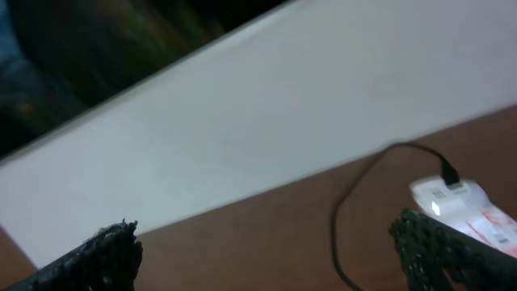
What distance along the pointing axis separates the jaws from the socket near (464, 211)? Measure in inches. 6.7 in
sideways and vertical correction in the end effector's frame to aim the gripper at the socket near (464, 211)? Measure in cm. Right: 23.9 cm, down: 12.4 cm
